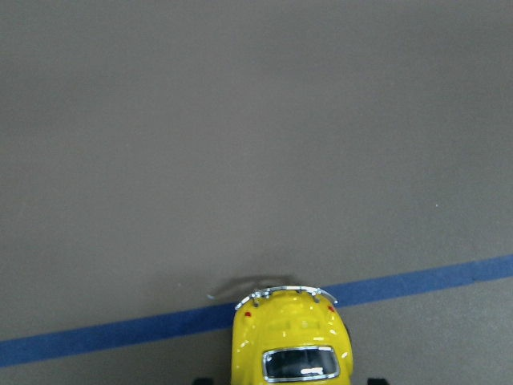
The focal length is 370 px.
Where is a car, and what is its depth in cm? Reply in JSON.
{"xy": [291, 334], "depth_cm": 12.7}
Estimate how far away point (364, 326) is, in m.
0.165
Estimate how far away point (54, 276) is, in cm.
15.5
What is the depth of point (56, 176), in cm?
16.1
